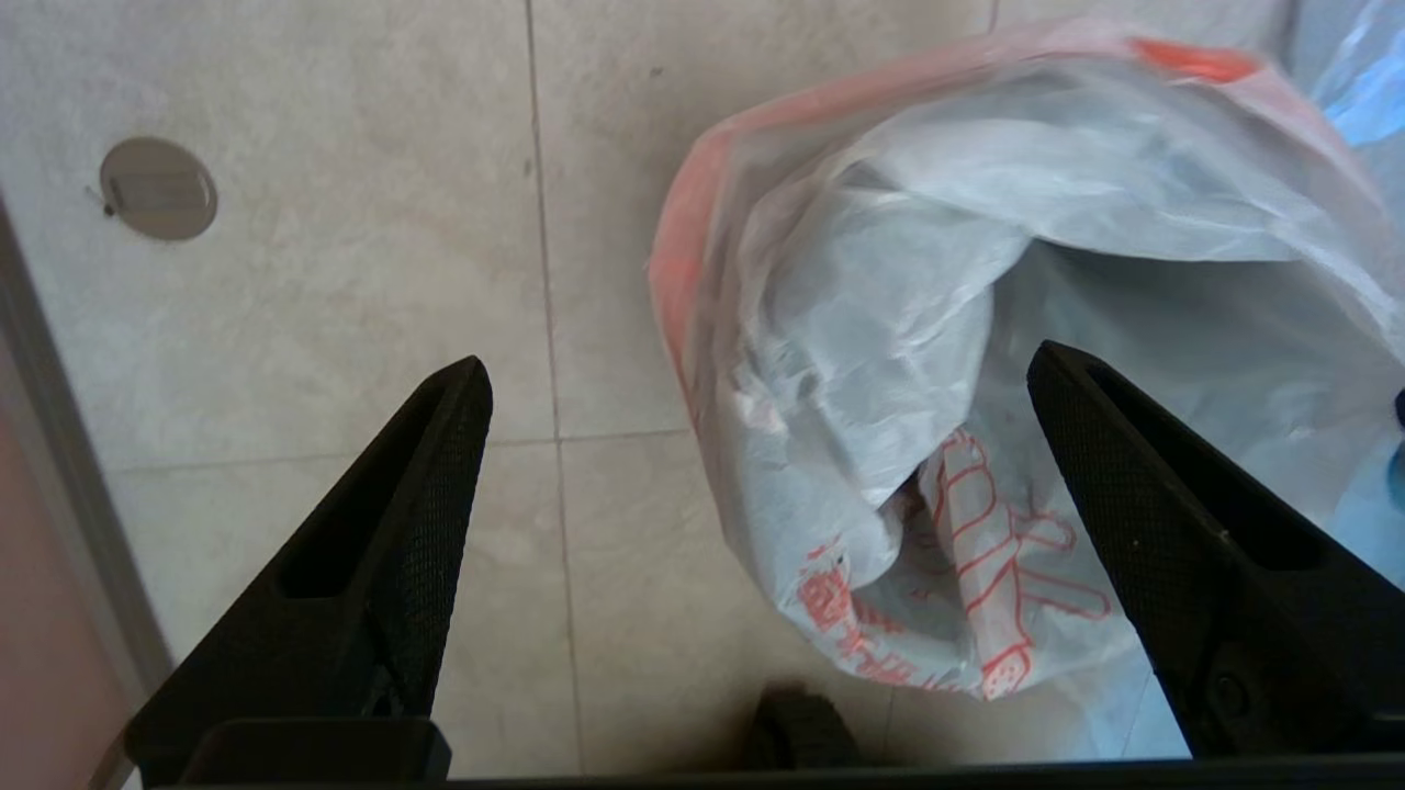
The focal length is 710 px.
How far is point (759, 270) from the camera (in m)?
0.217
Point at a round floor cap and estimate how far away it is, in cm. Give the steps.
Pixel: (157, 188)
Endpoints: (137, 232), (180, 146)
Span in pixels = √((180 - 137)² + (232 - 146)²) = 96 px
Real span ≈ 6.1 cm
Depth = focal length · real span / span in pixels = 710 · 6.1 / 96 = 45.1 cm
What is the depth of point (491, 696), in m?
0.611
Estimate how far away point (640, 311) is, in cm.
50.9
